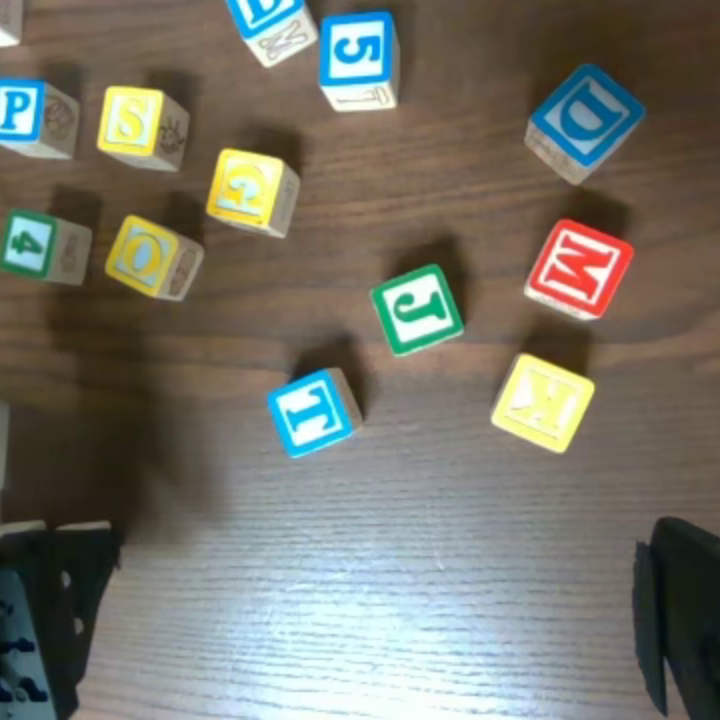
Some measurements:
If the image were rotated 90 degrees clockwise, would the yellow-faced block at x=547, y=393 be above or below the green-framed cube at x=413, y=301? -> below
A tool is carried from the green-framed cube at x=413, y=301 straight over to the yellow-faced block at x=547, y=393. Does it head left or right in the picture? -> right
